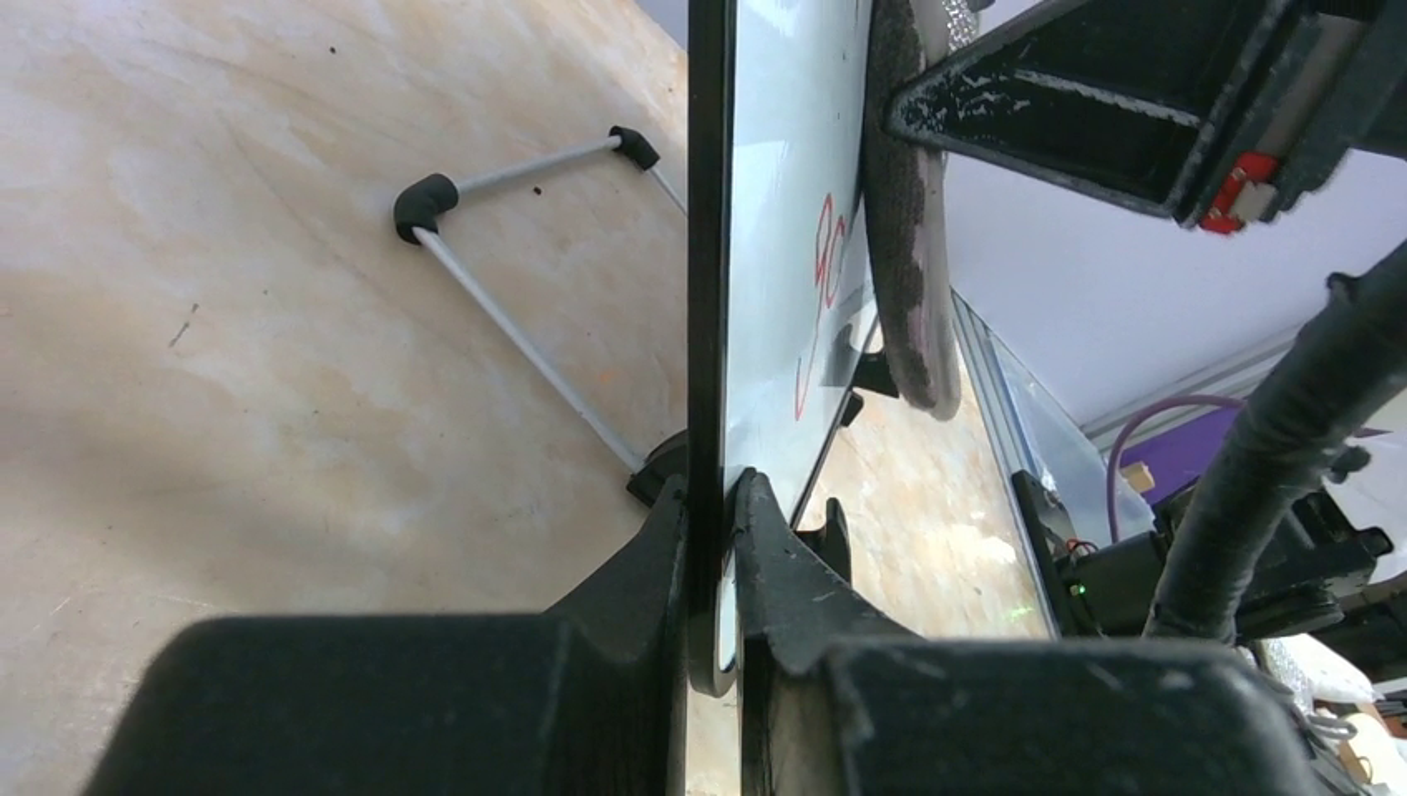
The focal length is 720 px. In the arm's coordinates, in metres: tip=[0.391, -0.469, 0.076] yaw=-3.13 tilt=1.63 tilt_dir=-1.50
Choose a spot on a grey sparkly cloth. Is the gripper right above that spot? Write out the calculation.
Grey sparkly cloth: pixel (906, 32)
Spot straight below the gripper: (715, 491)
Offset right in the picture ≈ 0.003 m
Offset up in the picture ≈ 0.116 m
Picture right, in the arm's axes = (cos(yaw), sin(yaw)) = (cos(-3.13), sin(-3.13)) = (-1.000, -0.012)
Picture up, in the arm's axes = (-sin(yaw), cos(yaw)) = (0.012, -1.000)
Move = offset right × picture right + offset up × picture up = 0.003 × (-1.000, -0.012) + 0.116 × (0.012, -1.000) = (-0.002, -0.116) m
Goal = tip + move = (0.391, -0.469) + (-0.002, -0.116) = (0.389, -0.585) m
Length of the move = √((-0.002)² + (-0.116)²) = 0.116 m
Lined up (within 0.02 m)? 0.116 ≥ 0.02, so no
